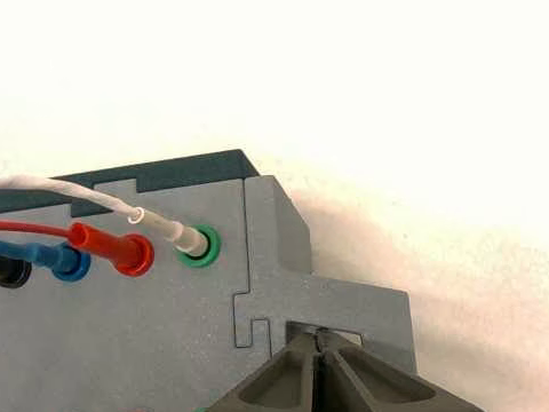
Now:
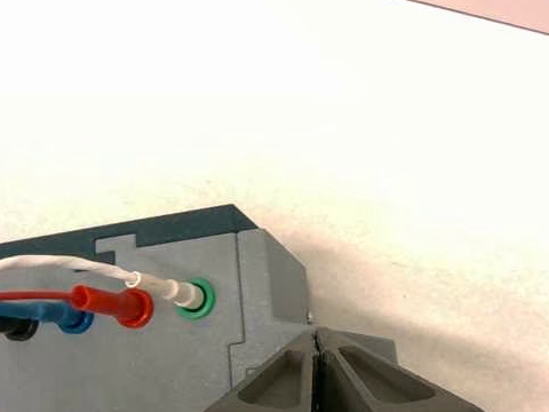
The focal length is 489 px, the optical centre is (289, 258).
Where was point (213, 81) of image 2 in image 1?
[213, 25]
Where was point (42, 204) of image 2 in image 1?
[36, 153]
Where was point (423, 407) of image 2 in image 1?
on the gripper
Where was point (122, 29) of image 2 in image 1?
out of view
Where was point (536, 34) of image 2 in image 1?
out of view
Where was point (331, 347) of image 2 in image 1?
on the gripper
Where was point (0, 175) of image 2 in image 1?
out of view
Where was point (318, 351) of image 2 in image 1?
on the gripper
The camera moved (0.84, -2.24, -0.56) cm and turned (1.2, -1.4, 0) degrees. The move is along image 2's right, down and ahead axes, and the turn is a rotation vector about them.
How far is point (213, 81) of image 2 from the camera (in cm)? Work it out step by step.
Match in image 1: (213, 25)
Lens distortion: small
With the camera's turn undone = (213, 25) rotated by (-1.2, 1.4, 0) degrees = (226, 38)
Disparity in y = 38 - 81 = -43 px
Pixels from centre = 38 - 258 = -220 px
Depth = (focal length · move down - pixels from centre · move ahead) / disparity = (489 · (-2.24) - (-220) · (-0.56)) / (-43) = (-1095.36 - 123.2) / (-43) = -1218.56 / (-43) = 28.3 cm
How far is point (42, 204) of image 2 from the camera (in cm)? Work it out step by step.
Match in image 1: (36, 153)
Lens distortion: small
With the camera's turn undone = (36, 153) rotated by (-1.2, 1.4, 0) degrees = (52, 165)
Disparity in y = 165 - 204 = -39 px
Pixels from centre = 165 - 258 = -93 px
Depth = (focal length · move down - pixels from centre · move ahead) / disparity = (489 · (-2.24) - (-93) · (-0.56)) / (-39) = (-1095.36 - 52.08) / (-39) = -1147.44 / (-39) = 29.4 cm
